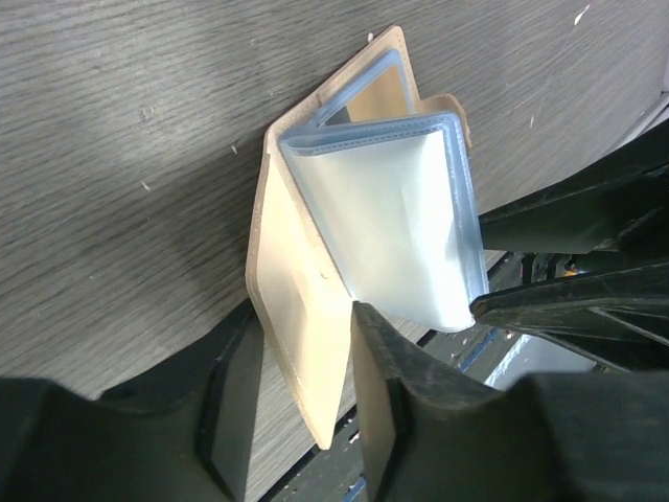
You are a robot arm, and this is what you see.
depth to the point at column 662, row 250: 17.8 cm.
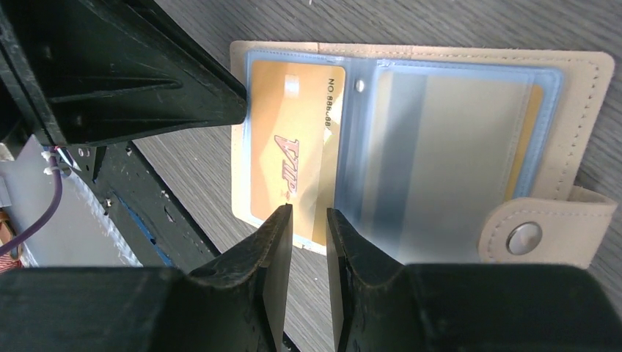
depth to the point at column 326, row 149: 14.6 cm.
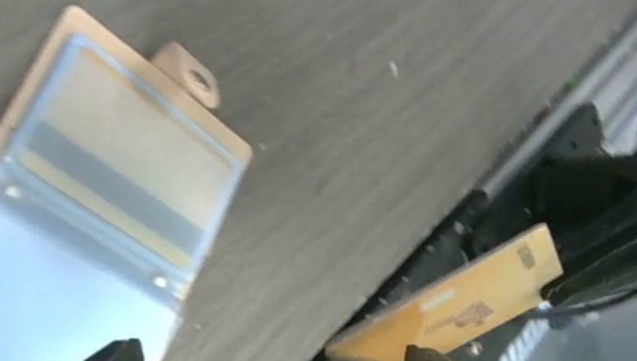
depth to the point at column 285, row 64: 36.0 cm.
